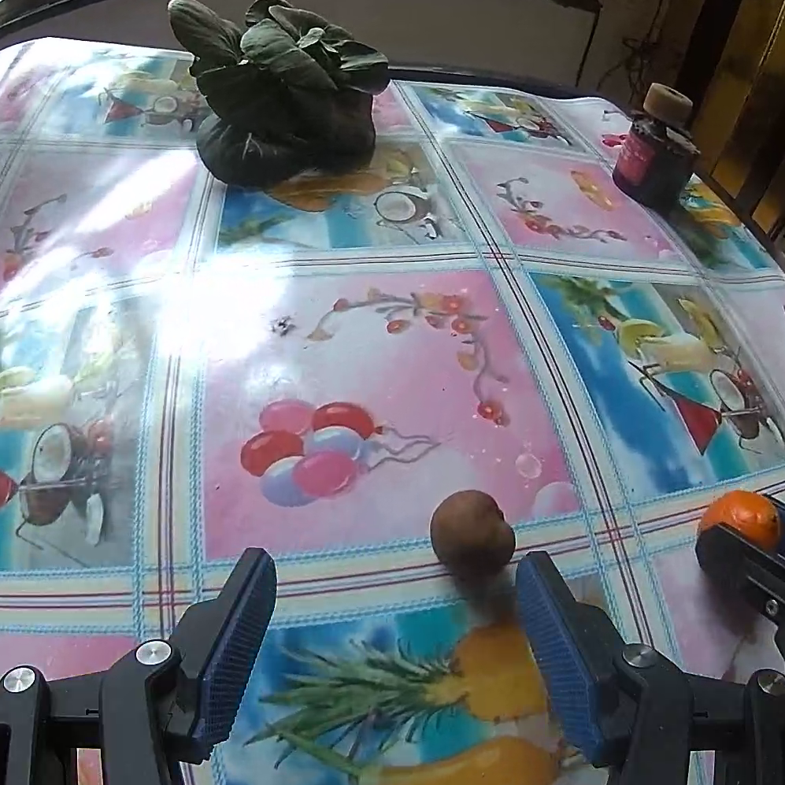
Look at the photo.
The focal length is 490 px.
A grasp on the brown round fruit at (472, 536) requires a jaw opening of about 2 cm.
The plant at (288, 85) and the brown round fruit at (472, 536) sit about 26 cm from each other.
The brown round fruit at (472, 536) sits 13 cm from the camera.
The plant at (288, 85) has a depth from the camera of 22 cm.
